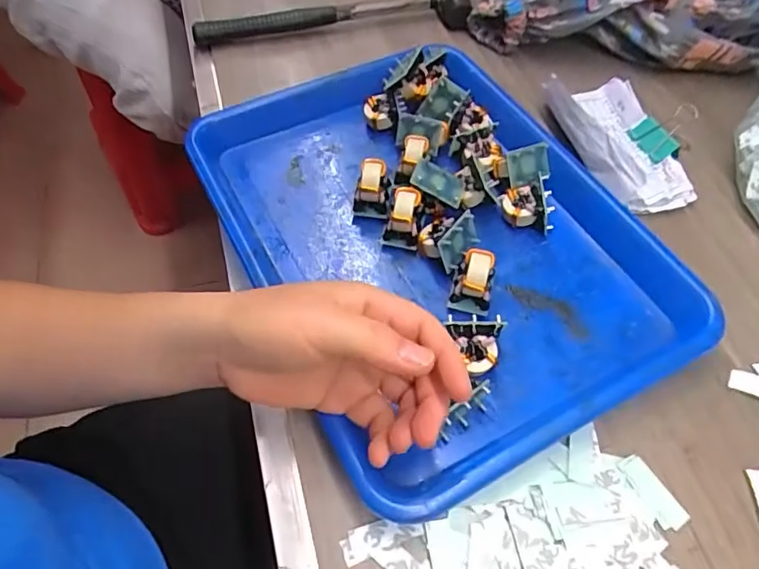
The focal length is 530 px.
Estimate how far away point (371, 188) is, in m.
0.38
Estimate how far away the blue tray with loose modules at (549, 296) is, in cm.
37.3
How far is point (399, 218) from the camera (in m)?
0.37
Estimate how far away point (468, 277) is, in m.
0.34
